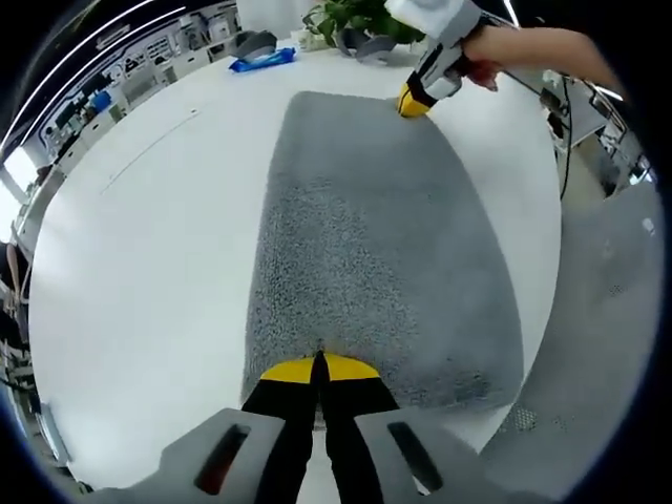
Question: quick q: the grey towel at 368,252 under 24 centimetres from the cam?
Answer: Yes

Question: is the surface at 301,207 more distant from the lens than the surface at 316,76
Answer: No

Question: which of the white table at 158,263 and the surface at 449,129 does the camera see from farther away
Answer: surface at 449,129

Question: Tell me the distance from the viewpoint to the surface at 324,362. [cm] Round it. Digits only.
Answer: 10

